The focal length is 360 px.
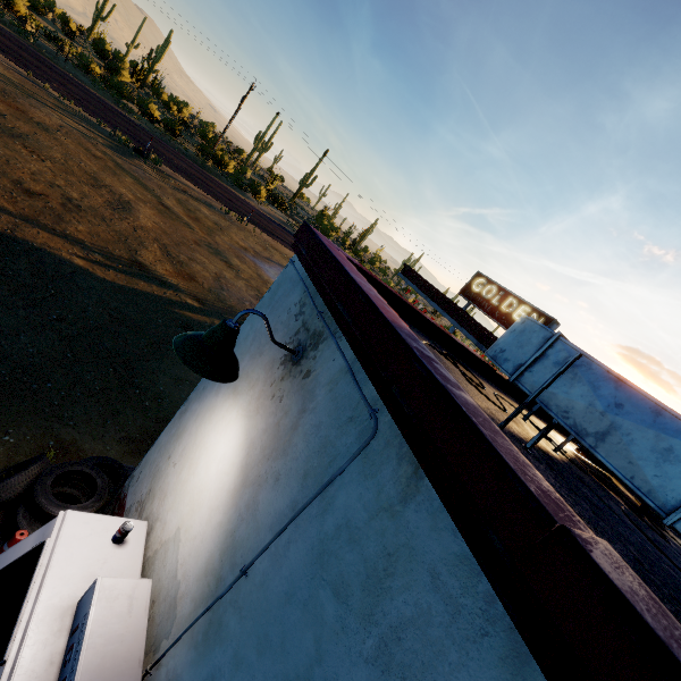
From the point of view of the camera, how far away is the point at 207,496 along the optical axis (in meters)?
2.61

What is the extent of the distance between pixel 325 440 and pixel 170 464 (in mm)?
2202

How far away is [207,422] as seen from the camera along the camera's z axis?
3.19 meters

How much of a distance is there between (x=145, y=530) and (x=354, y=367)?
2512 mm

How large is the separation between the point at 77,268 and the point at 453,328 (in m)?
17.8

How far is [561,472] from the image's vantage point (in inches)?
108

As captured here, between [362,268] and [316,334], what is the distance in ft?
4.04

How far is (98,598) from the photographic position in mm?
2279

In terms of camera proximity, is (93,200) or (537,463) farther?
(93,200)

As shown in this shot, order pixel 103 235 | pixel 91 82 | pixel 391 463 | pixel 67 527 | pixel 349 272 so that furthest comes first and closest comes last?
1. pixel 91 82
2. pixel 103 235
3. pixel 67 527
4. pixel 349 272
5. pixel 391 463

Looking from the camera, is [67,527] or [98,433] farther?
[98,433]

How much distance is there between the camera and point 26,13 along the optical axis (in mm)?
30494

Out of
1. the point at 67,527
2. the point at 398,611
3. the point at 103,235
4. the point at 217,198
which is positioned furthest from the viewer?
the point at 217,198

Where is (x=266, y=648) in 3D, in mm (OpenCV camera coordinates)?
(-325, 1344, 1604)

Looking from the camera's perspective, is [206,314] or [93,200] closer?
[206,314]

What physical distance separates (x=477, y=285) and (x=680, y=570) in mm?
17268

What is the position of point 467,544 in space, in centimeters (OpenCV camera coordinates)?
(39, 62, 112)

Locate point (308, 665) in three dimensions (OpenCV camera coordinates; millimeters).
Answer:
(-124, 1250, 1413)

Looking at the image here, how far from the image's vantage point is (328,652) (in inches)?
54.1

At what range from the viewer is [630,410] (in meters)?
1.83

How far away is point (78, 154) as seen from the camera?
14.3 metres

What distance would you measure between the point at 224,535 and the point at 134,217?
1388 cm

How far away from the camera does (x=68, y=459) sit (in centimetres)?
484
